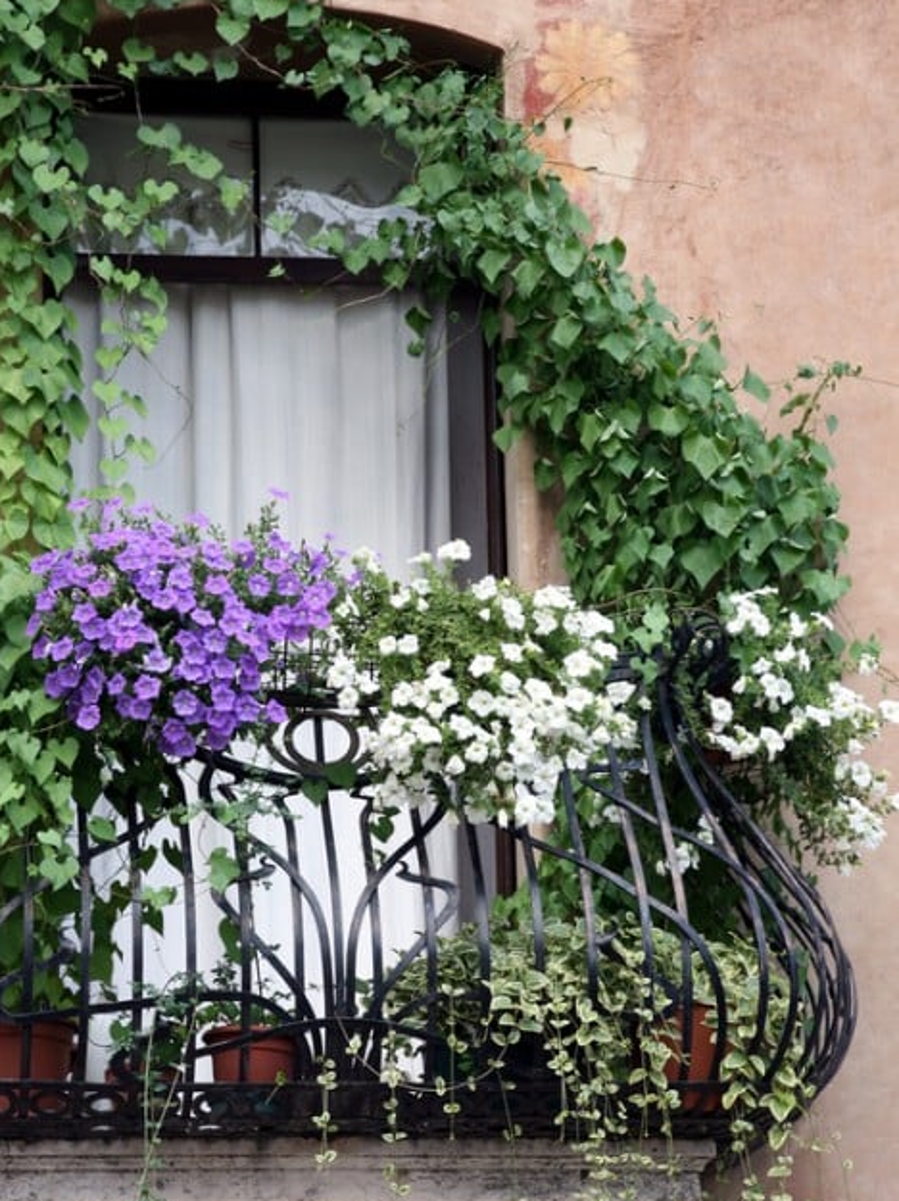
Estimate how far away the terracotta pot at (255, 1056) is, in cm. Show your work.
Opposite edges: (207, 1050), (296, 1054)
True size ~ 17.3 cm
Apparent size = sqrt((296 - 207)**2 + (1054 - 1050)**2) = 89 px
Focal length ~ 3110 px
Depth = focal length * true size / apparent size = 3110 * 17.3 / 89 = 604.5 cm
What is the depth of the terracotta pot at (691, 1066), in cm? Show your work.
Opposite edges: (693, 1002), (692, 1116)
True size ~ 22.4 cm
Apparent size = sqrt((693 - 692)**2 + (1116 - 1002)**2) = 114 px
Depth = focal length * true size / apparent size = 3110 * 22.4 / 114 = 611.1 cm
